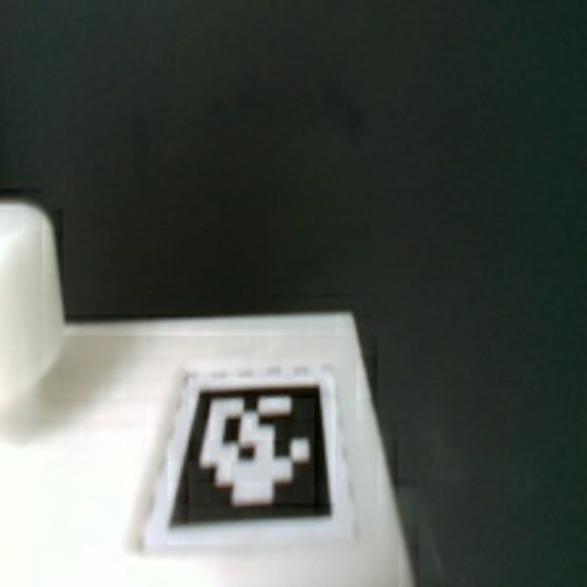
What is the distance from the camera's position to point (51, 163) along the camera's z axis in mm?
124

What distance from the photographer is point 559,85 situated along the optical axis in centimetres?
13.2

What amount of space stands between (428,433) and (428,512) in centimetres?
1.9

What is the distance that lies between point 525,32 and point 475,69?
0.054 ft

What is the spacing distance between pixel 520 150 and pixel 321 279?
69 millimetres

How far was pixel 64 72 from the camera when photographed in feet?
0.39

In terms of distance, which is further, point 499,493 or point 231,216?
point 499,493

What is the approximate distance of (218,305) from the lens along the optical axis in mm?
136

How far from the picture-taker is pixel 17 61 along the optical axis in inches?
4.67

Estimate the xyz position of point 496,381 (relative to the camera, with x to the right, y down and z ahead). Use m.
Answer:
(0.071, 0.019, 0.148)

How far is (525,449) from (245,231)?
11.3cm

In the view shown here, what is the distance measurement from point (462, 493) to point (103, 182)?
0.454 feet

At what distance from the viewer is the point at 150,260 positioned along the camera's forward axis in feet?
0.43

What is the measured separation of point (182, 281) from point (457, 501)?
11.0cm

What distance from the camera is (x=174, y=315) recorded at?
0.14 m

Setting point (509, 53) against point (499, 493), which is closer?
point (509, 53)

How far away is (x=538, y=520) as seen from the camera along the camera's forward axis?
160 mm

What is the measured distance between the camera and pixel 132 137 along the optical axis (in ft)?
0.41

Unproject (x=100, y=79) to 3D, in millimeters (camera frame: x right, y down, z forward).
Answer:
(-57, -34, 121)

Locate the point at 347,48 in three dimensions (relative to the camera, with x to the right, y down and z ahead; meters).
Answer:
(0.015, -0.041, 0.125)
